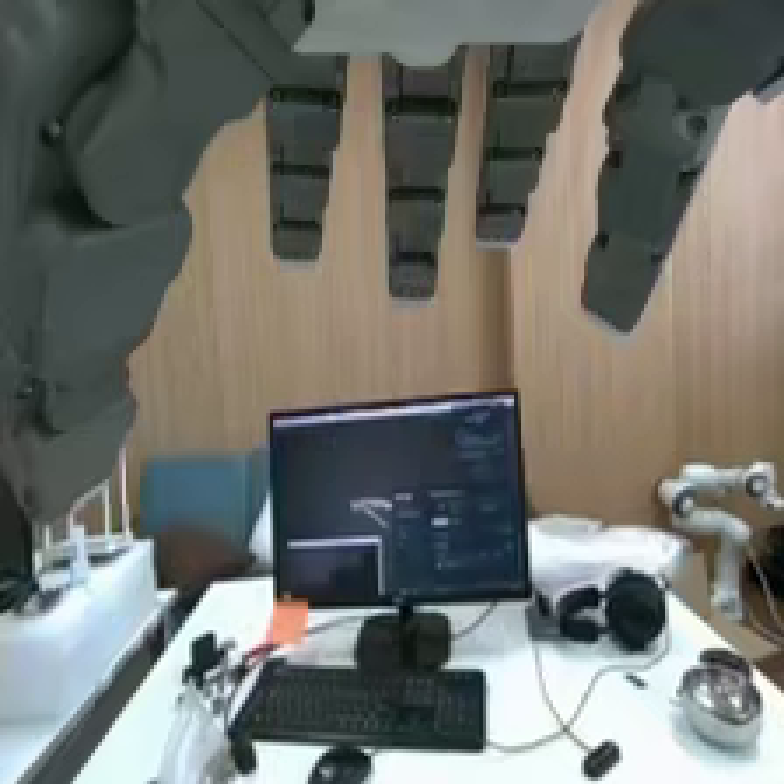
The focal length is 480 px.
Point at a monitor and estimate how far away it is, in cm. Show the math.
Pixel: (418, 502)
Endpoints: (274, 508), (522, 495)
Span in the image = sqrt((522 - 274)^2 + (508 - 495)^2) = 248 px
True span ≈ 52.5 cm
Distance from the camera = focal length * true span / span in the image = 480 * 52.5 / 248 = 101.6 cm
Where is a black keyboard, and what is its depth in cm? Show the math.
Pixel: (442, 712)
Endpoints: (247, 700), (485, 713)
Span in the image = sqrt((485 - 247)^2 + (713 - 700)^2) = 238 px
True span ≈ 43.2 cm
Distance from the camera = focal length * true span / span in the image = 480 * 43.2 / 238 = 87.1 cm
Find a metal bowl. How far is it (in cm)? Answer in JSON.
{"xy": [719, 705], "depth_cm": 73.8}
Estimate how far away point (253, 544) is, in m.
2.073
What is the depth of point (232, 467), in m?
2.409
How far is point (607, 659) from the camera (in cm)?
92.7
